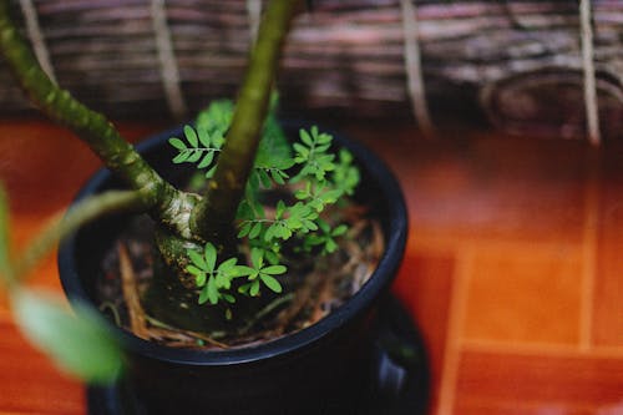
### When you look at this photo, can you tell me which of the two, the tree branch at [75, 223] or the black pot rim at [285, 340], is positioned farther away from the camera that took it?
black pot rim

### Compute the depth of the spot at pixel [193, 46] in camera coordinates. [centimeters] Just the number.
98.9

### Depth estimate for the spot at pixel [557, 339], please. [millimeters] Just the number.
944

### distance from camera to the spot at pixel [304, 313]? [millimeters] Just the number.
831

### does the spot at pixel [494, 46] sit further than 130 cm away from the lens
No.

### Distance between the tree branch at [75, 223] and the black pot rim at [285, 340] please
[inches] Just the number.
6.5

